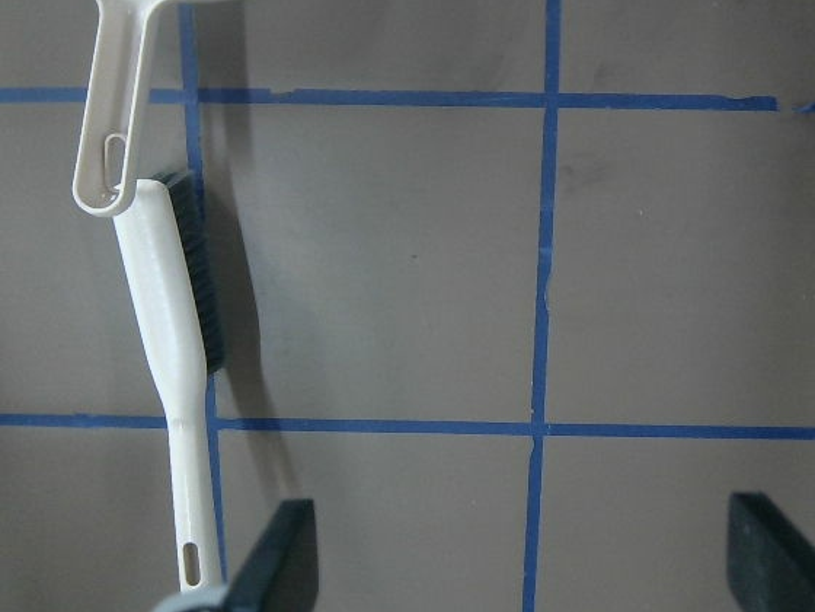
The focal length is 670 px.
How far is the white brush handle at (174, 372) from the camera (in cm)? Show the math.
Physical size ≈ 27.3 cm
Edges: (140, 181), (213, 585)
Size in pixels = √((213 - 140)² + (585 - 181)²) = 411 px
Depth = focal length · physical size / size in pixels = 670 · 27.3 / 411 = 44.5 cm
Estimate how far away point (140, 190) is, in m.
0.410
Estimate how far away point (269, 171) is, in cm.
46.5
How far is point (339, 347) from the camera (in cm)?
49.1
